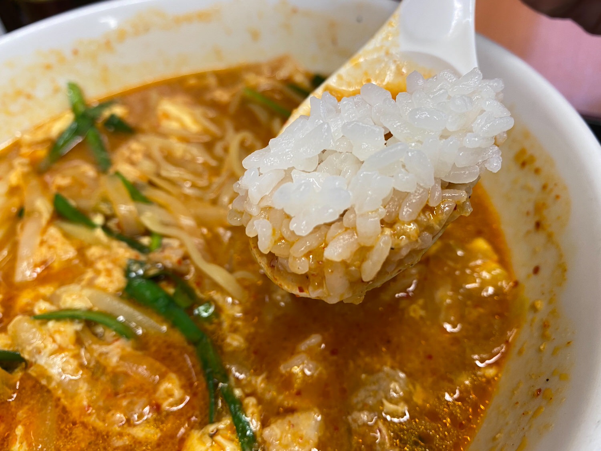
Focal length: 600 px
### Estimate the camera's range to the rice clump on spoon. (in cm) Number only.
12.2

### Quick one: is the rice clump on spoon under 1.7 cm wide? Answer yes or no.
No

